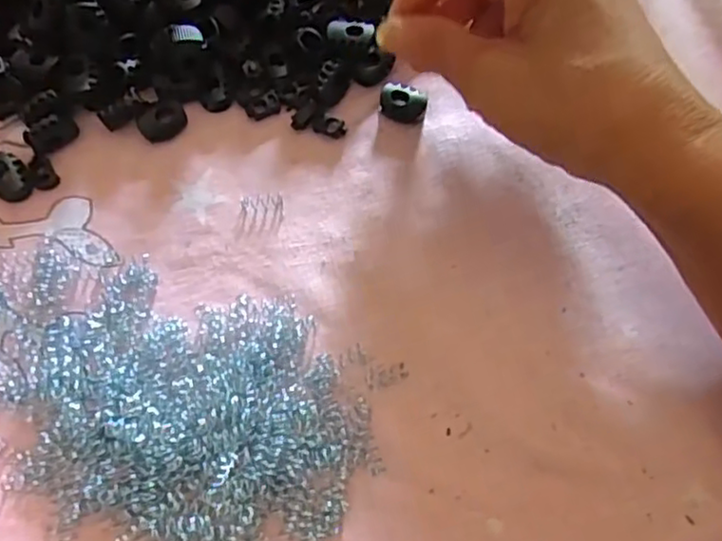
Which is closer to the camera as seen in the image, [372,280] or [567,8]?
[567,8]

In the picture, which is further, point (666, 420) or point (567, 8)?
point (666, 420)

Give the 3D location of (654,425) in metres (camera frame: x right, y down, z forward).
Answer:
(0.122, 0.065, 0.278)

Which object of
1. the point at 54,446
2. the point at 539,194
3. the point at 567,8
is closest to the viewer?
the point at 567,8

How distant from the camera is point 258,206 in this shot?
30.0cm

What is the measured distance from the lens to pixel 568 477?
271 mm

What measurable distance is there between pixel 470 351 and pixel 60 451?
0.563 ft

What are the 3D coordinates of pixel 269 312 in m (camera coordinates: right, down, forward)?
(-0.039, 0.018, 0.285)

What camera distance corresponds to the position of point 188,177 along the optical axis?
0.994 feet

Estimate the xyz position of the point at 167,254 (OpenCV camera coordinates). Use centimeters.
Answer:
(-8.5, -0.7, 29.4)

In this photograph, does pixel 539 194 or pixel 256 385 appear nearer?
pixel 256 385

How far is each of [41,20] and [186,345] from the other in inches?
6.26

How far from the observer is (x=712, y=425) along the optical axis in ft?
0.91

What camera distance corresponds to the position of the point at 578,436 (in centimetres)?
27.6

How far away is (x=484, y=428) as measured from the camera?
27.6 centimetres

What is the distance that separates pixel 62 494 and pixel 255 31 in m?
0.21

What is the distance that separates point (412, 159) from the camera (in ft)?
1.00

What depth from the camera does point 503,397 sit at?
279mm

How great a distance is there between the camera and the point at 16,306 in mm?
284

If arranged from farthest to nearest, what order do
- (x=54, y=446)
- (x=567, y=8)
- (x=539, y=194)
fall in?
(x=539, y=194)
(x=54, y=446)
(x=567, y=8)

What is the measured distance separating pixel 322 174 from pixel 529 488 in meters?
0.16

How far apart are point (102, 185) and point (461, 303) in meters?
0.17

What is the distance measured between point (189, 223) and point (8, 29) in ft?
0.42
